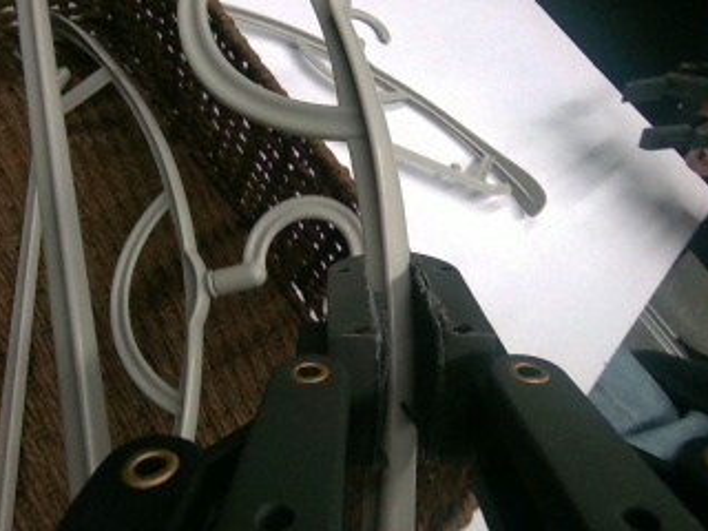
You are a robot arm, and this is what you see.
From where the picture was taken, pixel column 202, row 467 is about 2 inches away.
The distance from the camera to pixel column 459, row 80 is 21 inches.
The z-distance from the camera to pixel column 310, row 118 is 4 inches.
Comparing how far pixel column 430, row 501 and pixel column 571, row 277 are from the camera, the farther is pixel column 571, row 277.
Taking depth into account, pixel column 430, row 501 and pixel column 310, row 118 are 7 inches apart.
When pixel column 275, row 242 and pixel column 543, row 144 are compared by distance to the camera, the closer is pixel column 275, row 242.
